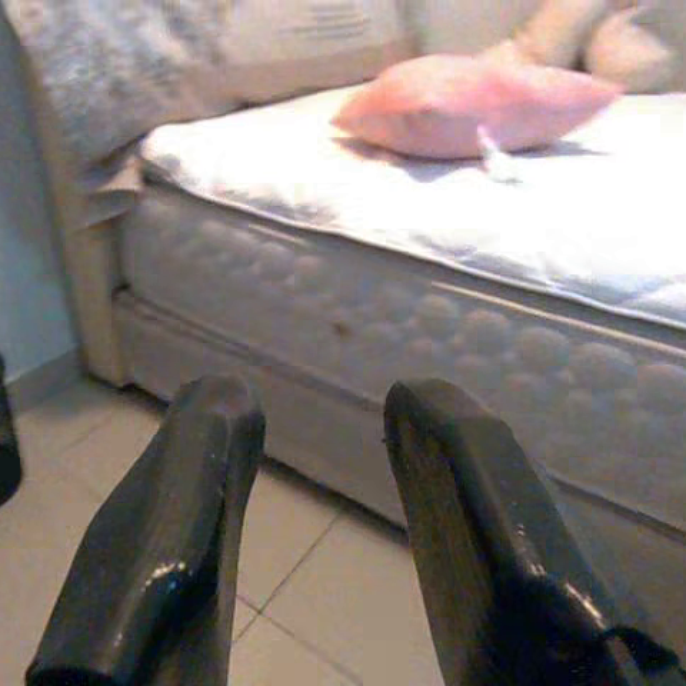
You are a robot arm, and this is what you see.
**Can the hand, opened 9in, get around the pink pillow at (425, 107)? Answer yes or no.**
Yes

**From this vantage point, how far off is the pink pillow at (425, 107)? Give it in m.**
0.815m

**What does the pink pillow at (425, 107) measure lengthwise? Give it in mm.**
420mm

